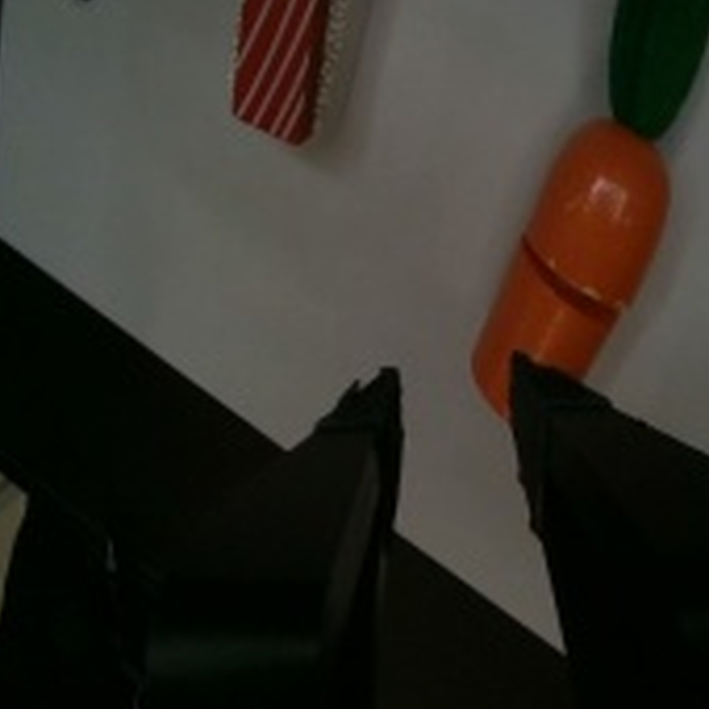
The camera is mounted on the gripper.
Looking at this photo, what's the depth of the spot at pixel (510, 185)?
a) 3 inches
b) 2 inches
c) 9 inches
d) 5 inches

c)

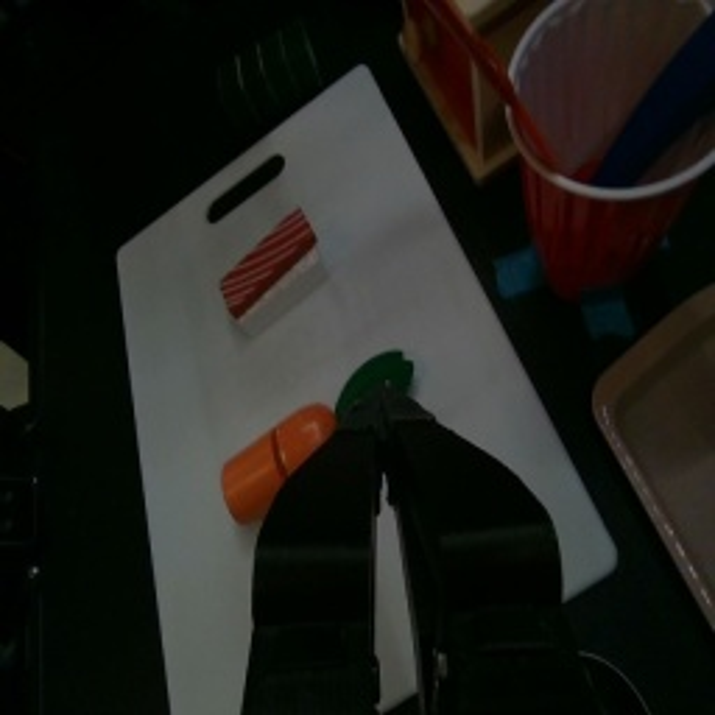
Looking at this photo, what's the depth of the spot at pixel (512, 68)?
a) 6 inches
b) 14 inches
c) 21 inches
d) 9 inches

d)

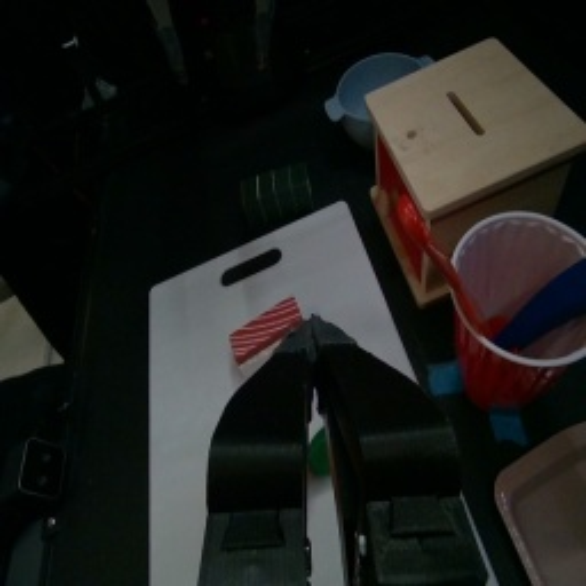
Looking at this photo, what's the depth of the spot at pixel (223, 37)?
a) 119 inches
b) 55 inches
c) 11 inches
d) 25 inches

d)

